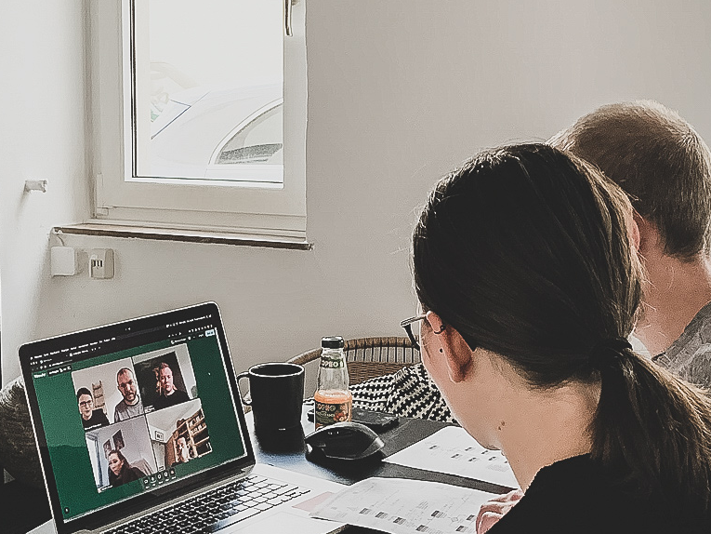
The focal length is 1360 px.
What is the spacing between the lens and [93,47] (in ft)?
13.5

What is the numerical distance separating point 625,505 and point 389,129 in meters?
2.64

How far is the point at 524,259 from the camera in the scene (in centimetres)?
112

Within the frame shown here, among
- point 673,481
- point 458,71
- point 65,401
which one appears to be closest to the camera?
point 673,481

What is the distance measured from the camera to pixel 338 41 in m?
3.65

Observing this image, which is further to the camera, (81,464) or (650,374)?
(81,464)

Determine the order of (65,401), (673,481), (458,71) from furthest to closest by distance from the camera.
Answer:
1. (458,71)
2. (65,401)
3. (673,481)

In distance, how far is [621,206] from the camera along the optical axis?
1175 millimetres

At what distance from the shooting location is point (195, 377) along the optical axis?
206 centimetres

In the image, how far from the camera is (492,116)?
352 centimetres

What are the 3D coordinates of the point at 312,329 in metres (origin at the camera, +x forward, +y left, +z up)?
(3.77, 0.12, -0.17)

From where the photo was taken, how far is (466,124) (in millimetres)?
3545

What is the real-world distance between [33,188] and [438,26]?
4.03 ft

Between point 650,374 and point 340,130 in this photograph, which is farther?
point 340,130

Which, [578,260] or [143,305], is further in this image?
[143,305]

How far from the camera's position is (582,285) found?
1.13m

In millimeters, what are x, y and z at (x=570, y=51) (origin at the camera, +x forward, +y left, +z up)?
(3421, -519, 522)

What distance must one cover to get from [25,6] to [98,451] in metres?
2.22

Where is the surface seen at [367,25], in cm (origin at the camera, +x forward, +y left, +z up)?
(361, -3, 63)

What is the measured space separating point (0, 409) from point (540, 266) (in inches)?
101

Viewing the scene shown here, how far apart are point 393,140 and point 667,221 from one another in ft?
5.54

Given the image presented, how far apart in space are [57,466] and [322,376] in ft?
2.24

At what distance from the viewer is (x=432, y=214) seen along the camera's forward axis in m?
1.17
